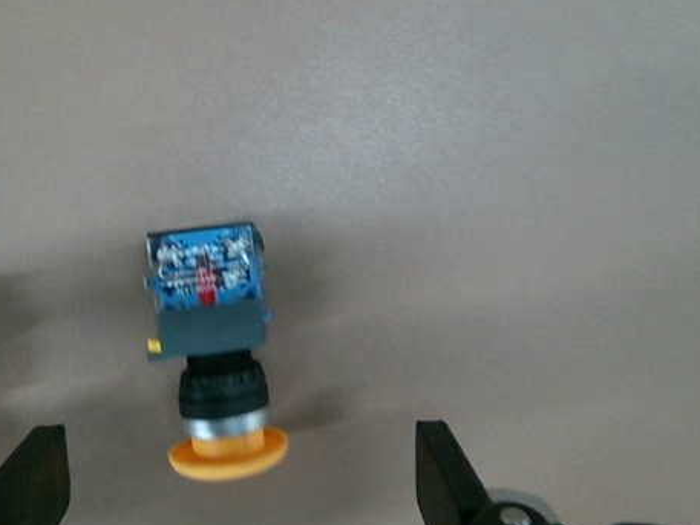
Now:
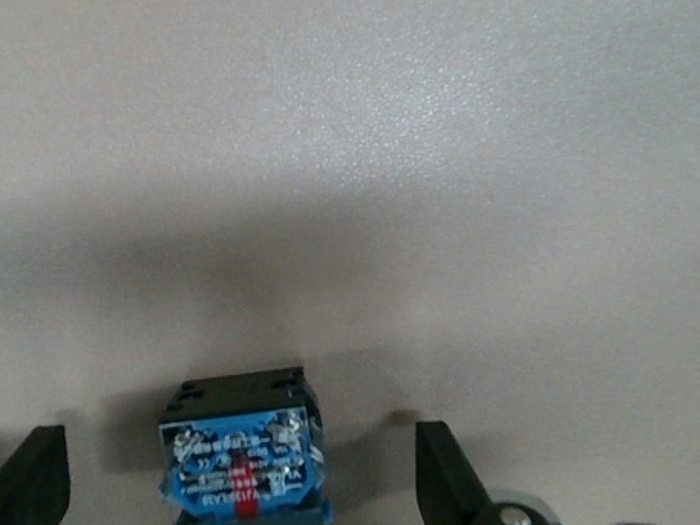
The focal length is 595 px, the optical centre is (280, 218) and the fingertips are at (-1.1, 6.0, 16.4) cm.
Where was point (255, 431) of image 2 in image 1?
[214, 242]
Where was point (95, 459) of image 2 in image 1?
[94, 290]
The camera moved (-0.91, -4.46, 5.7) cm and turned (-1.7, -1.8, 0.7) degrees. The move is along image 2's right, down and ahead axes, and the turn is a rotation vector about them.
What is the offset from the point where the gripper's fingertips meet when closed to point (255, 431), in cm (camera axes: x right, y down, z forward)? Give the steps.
Match in image 1: (214, 242)
Lens distortion: small
With the camera's turn undone = (214, 242) rotated by (1.7, 1.8, -0.7) degrees = (233, 225)
Shift in y = 225 - 431 = -206 px
Pixels from centre = 225 - 218 = 7 px
Depth = (focal length * move down - pixels from centre * move ahead) / shift = (595 * (-4.46) - 7 * 5.7) / (-206) = (-2653.7 - 39.9) / (-206) = -2693.6 / (-206) = 13.1 cm
Right of the camera = (x - centre x) * depth / focal length = (255 - 280) * 13.1 / 595 = -0.6 cm
Down from the camera = (y - centre y) * depth / focal length = (431 - 218) * 13.1 / 595 = 4.7 cm
Offset = (right, down, depth) - fingertips = (-0.6, 4.7, 13.1) - (-1.1, 6.0, 16.4) = (0.5, -1.3, -3.3) cm
Is that point where the fingertips would close? maybe
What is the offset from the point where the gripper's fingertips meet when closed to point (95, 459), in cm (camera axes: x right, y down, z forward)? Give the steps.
Match in image 1: (94, 290)
Lens distortion: small
With the camera's turn undone = (94, 290) rotated by (1.7, 1.8, -0.7) degrees = (116, 274)
Shift in y = 274 - 459 = -185 px
Pixels from centre = 274 - 218 = 56 px
Depth = (focal length * move down - pixels from centre * move ahead) / shift = (595 * (-4.46) - 56 * 5.7) / (-185) = (-2653.7 - 319.2) / (-185) = -2972.9 / (-185) = 16.1 cm
Right of the camera = (x - centre x) * depth / focal length = (95 - 280) * 16.1 / 595 = -5.0 cm
Down from the camera = (y - centre y) * depth / focal length = (459 - 218) * 16.1 / 595 = 6.5 cm
Offset = (right, down, depth) - fingertips = (-5.0, 6.5, 16.1) - (-1.1, 6.0, 16.4) = (-3.9, 0.5, -0.3) cm
Is that point where the fingertips would close? maybe
